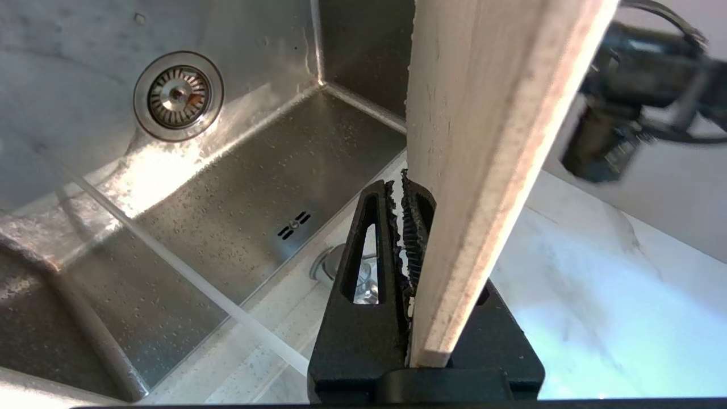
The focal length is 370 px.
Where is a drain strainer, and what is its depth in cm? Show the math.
Position in the image: (178, 91)
Edges: (178, 52), (178, 141)
Size in the image = 141 - 52 = 89 px
True size ≈ 11.2 cm
Depth = focal length · true size / size in the image = 370 · 11.2 / 89 = 46.6 cm
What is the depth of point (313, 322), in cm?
49.4
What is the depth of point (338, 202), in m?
0.515
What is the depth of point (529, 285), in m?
0.562
